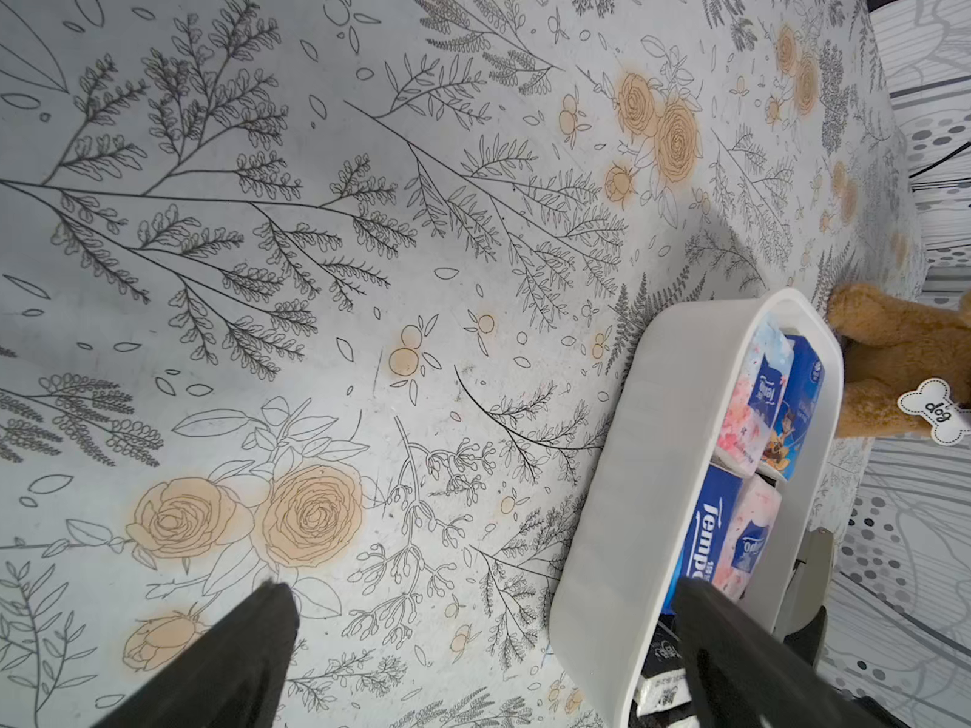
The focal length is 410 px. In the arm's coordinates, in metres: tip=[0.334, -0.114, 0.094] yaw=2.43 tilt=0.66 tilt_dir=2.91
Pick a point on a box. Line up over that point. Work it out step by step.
Box: pixel (806, 377)
Going straight down, the gripper lands at: (355, 467)
Offset right in the image ≈ 0.253 m
Offset up in the image ≈ 0.016 m
Image right, in the arm's axes = (cos(yaw), sin(yaw)) = (cos(2.43), sin(2.43)) = (-0.757, 0.653)
Image up, in the arm's axes = (-sin(yaw), cos(yaw)) = (-0.653, -0.757)
Move = offset right * image right + offset up * image up = 0.253 * (-0.757, 0.653) + 0.016 * (-0.653, -0.757) = (-0.202, 0.153) m
Goal = tip + move = (0.334, -0.114) + (-0.202, 0.153) = (0.132, 0.039) m
Length of the move = sqrt((-0.202)^2 + 0.153^2) = 0.253 m
Lined up before the move (within 0.02 m)? 0.253 >= 0.02, so no
